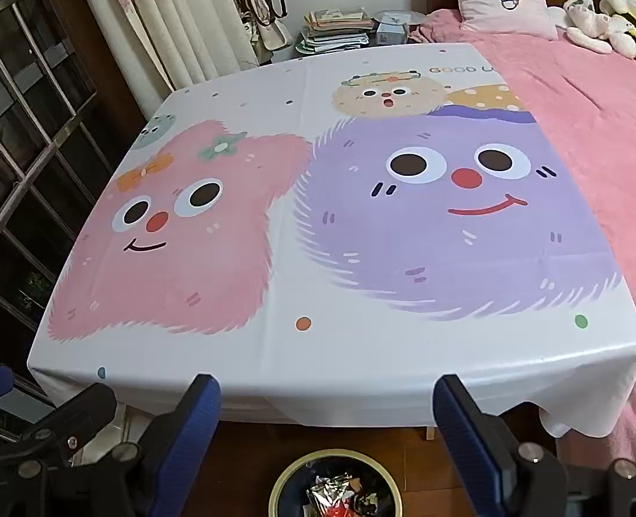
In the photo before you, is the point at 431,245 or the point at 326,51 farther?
the point at 326,51

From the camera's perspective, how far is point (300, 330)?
0.939 ft

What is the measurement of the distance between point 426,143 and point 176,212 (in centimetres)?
31.5

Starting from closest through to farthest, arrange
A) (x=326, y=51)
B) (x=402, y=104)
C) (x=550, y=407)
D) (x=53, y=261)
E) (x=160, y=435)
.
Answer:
1. (x=160, y=435)
2. (x=550, y=407)
3. (x=402, y=104)
4. (x=53, y=261)
5. (x=326, y=51)

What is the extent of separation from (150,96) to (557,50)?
121.7 centimetres

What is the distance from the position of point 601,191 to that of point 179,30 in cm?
94.7

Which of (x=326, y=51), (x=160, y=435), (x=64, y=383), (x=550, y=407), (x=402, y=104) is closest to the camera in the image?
(x=160, y=435)

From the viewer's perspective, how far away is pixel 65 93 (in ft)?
2.150

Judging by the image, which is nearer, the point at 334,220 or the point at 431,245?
the point at 431,245

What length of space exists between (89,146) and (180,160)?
0.466 meters

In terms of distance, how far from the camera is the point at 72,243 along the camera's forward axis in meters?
0.695

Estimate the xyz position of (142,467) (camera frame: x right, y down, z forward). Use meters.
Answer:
(-0.044, 0.050, 0.069)

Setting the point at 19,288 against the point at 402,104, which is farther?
the point at 19,288

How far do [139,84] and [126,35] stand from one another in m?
0.135

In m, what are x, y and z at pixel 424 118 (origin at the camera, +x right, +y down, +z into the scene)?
(0.138, -0.186, 0.435)

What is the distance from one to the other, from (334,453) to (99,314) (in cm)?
47.6

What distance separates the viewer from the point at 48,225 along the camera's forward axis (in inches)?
24.44

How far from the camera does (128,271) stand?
1.250 feet

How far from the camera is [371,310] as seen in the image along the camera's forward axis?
0.283 meters

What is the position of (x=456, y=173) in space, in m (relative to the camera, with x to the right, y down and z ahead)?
(0.148, -0.093, 0.359)

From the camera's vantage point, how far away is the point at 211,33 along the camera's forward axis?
810mm

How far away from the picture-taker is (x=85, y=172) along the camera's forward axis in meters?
0.740

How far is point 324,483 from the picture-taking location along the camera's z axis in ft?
2.062
